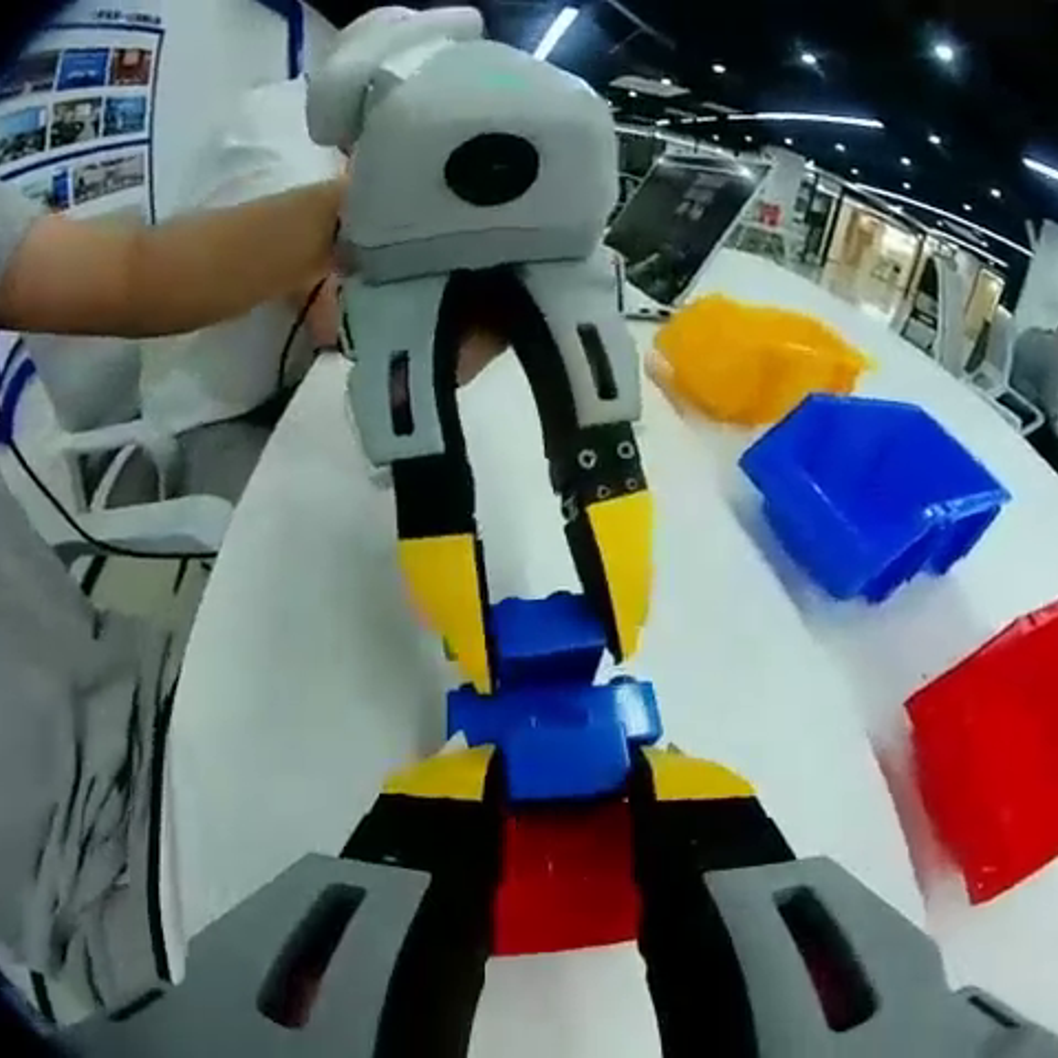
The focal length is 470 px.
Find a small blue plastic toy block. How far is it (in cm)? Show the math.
Pixel: (547, 638)
Edges: (547, 598), (551, 682)
Apparent size = √((551 - 547)² + (682 - 598)²) = 84 px
Real size ≈ 2.5 cm
Distance from the camera = focal length · real size / apparent size = 470 · 2.5 / 84 = 14.0 cm
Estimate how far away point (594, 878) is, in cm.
8.4
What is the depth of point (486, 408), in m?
0.337
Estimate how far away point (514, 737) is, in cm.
10.6
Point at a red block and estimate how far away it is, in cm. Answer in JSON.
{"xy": [567, 893], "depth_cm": 8.1}
